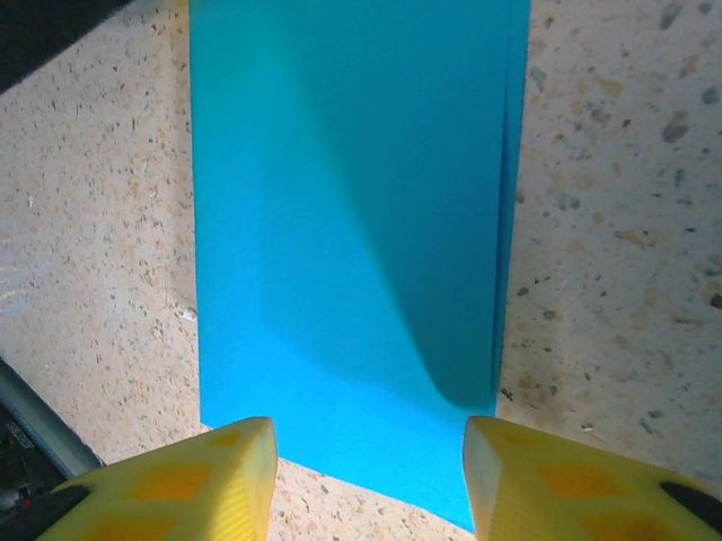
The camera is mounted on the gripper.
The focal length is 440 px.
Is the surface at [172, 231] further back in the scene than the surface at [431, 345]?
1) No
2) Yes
2
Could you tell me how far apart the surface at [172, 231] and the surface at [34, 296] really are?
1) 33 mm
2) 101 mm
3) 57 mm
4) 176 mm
4
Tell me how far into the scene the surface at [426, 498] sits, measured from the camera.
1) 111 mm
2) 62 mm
1
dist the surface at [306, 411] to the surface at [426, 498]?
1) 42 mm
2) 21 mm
1
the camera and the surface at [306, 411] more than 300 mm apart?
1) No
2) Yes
1
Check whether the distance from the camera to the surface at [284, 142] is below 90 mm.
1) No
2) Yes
1
